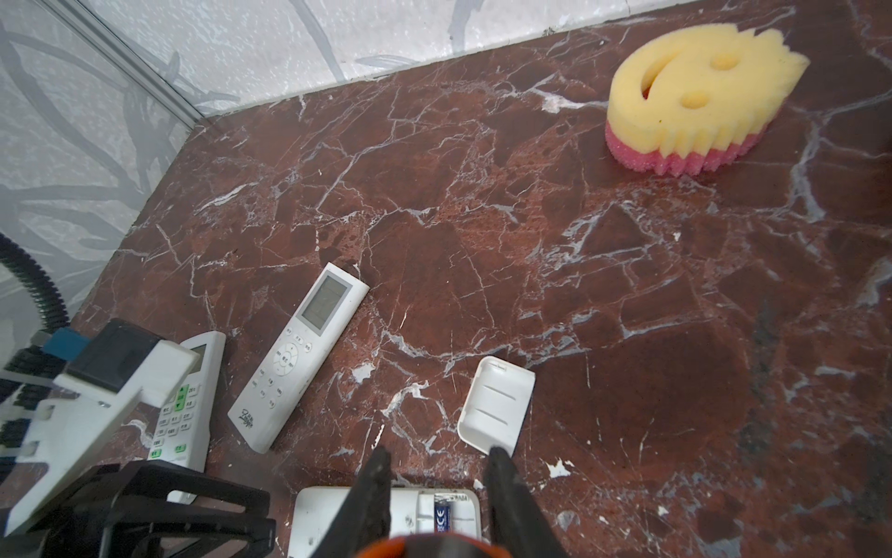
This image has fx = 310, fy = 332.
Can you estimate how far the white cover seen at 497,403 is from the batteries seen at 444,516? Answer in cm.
Straight line: 7.0 cm.

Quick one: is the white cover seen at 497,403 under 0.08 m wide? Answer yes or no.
Yes

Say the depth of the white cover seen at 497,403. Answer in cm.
21.0 cm or so.

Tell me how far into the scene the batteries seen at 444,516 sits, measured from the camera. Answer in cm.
Somewhere near 19.0 cm.

